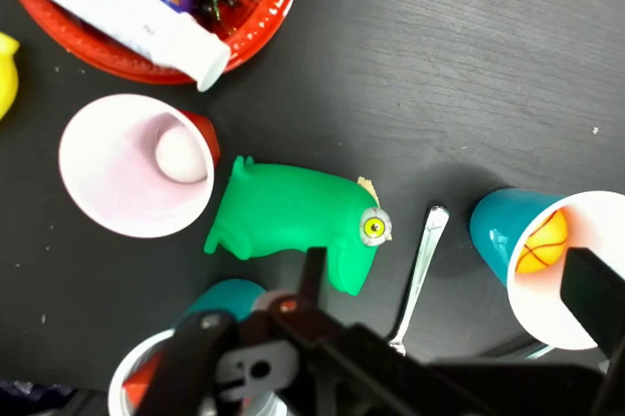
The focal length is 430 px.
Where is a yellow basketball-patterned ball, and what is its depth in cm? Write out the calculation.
Position in the image: (541, 242)
Edge pixels: (529, 273), (564, 213)
Apparent size = sqrt((564 - 529)^2 + (273 - 213)^2) = 69 px
True size ≈ 5.1 cm
Depth = focal length * true size / apparent size = 430 * 5.1 / 69 = 31.8 cm
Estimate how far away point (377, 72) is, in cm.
33.3
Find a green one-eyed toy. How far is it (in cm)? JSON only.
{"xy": [281, 206], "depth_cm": 28.9}
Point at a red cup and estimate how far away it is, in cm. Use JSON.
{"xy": [127, 195], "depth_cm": 26.2}
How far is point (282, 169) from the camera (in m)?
0.304
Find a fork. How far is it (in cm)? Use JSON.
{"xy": [420, 260], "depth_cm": 36.6}
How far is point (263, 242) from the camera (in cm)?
29.0
